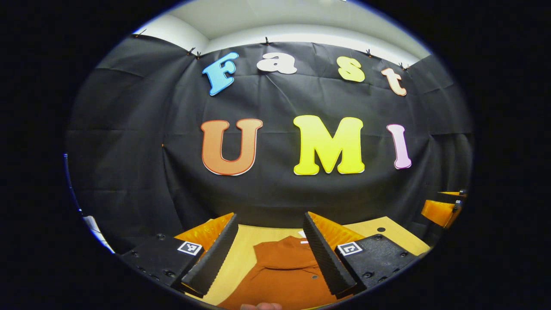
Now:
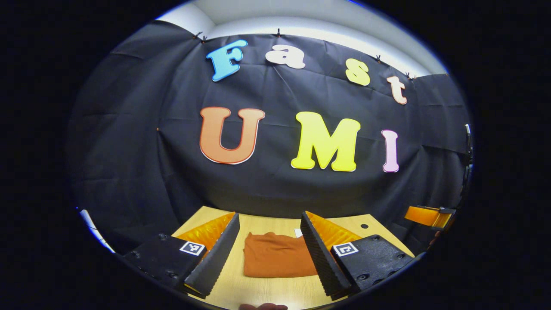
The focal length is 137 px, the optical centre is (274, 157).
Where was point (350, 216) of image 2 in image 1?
[365, 220]
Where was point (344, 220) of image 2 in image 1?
[359, 225]
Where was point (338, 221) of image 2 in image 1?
[352, 227]
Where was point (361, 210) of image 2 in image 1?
[376, 213]
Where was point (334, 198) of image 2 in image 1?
[346, 200]
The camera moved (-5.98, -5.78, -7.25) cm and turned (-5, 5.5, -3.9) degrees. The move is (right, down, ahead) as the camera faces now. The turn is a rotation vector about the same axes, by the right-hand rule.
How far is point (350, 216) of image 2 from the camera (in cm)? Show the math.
In image 1: (365, 220)
Lens distortion: too large to triangulate
Depth by eye ≈ 71.6 cm
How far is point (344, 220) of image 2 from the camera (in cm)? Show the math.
In image 1: (359, 225)
Lens distortion: too large to triangulate
Depth by eye ≈ 69.7 cm
